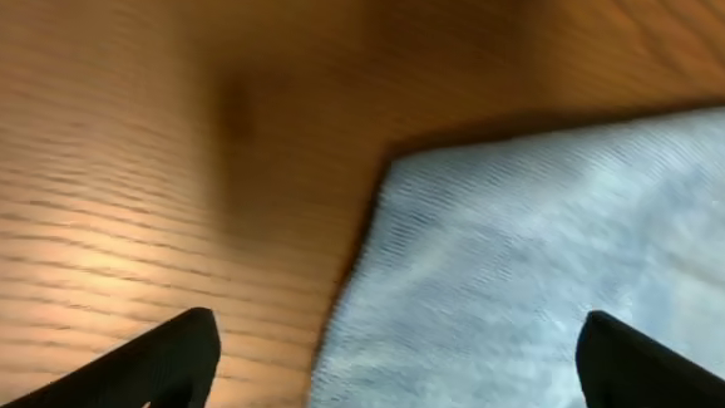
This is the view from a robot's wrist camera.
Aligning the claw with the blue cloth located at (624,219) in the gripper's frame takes 118 millimetres to the right and 34 millimetres down.
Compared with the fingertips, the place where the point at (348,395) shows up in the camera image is lower.
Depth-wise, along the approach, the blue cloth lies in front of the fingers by 108 millimetres.
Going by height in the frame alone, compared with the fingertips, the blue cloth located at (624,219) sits higher.
